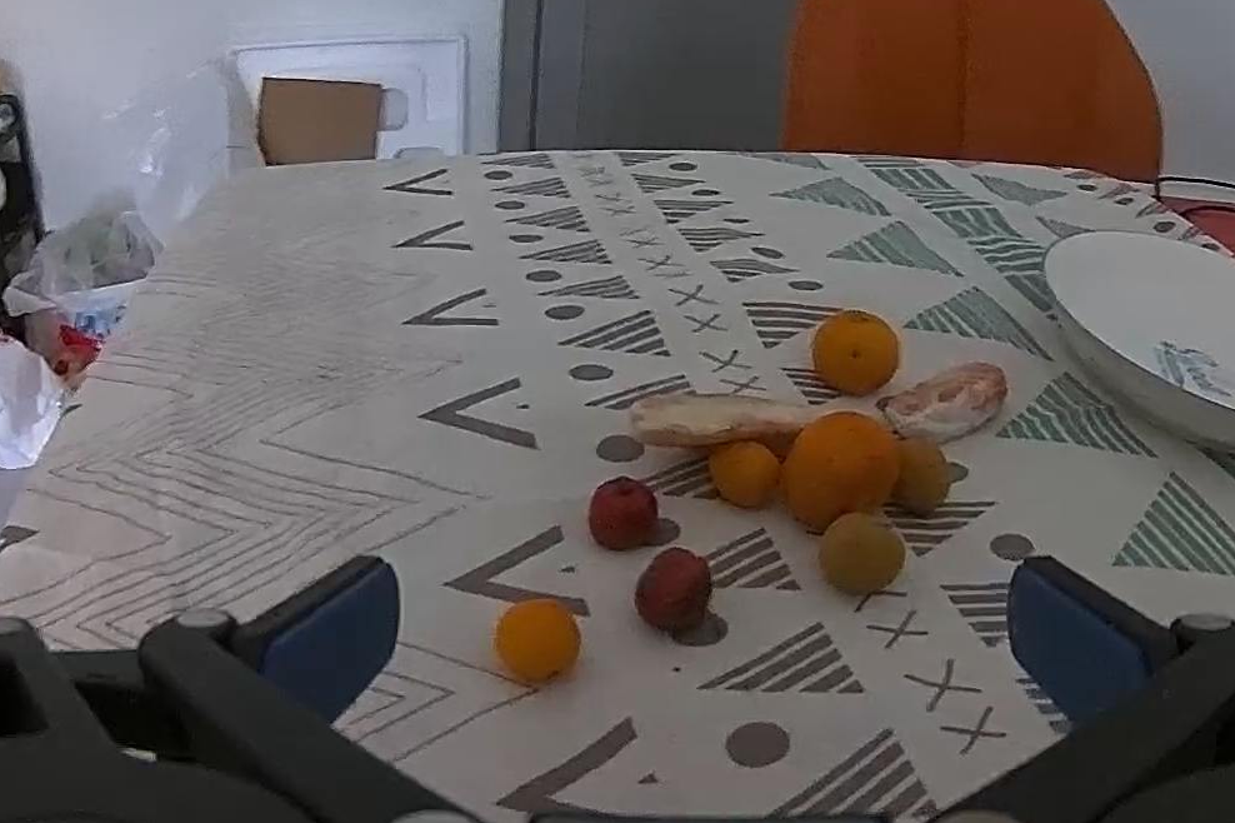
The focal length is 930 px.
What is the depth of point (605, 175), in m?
0.595
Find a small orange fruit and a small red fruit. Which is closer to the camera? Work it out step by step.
Small orange fruit: at (851, 347), depth ≈ 39.6 cm
Small red fruit: at (670, 594), depth ≈ 27.1 cm
Depths: 27.1 < 39.6
Closer to the camera: small red fruit
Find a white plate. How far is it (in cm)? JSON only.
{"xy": [1185, 329], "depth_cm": 48.9}
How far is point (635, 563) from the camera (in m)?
0.305
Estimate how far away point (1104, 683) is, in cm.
10.5
